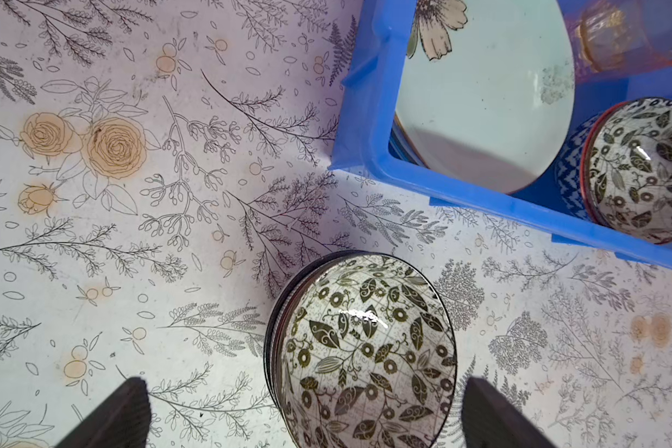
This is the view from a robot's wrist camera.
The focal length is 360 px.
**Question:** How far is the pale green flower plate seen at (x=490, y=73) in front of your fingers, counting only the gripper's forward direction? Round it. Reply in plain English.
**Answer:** For the fingertips to be even with the pale green flower plate seen at (x=490, y=73), the arm must advance 26 centimeters.

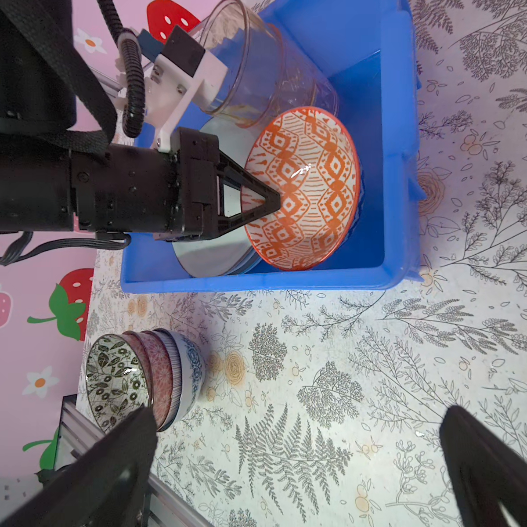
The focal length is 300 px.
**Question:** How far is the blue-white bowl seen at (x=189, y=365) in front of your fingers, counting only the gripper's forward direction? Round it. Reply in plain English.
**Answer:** For the fingertips to be even with the blue-white bowl seen at (x=189, y=365), the arm must advance 21 centimeters.

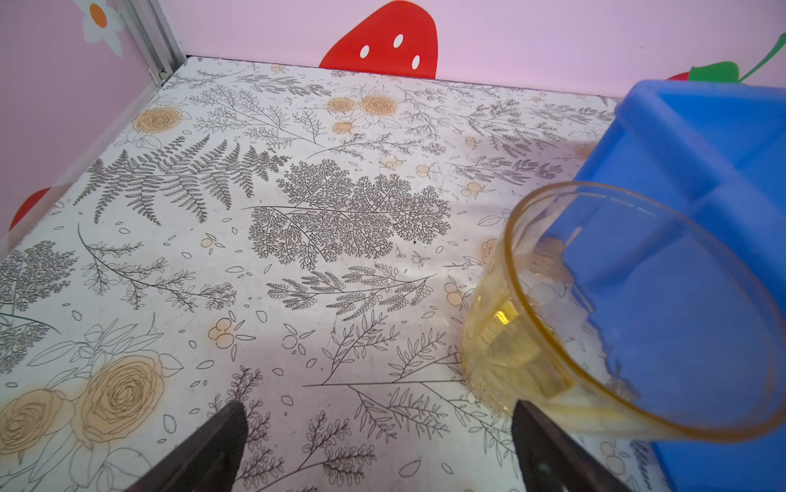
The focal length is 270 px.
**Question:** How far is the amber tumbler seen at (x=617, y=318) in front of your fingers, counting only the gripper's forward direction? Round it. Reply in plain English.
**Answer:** For the fingertips to be even with the amber tumbler seen at (x=617, y=318), the arm must advance 7 centimeters.

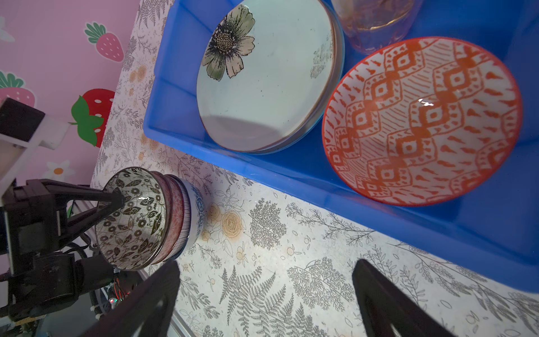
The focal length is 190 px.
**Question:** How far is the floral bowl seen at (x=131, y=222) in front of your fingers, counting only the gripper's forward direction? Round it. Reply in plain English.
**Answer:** For the fingertips to be even with the floral bowl seen at (x=131, y=222), the arm must advance 15 centimeters.

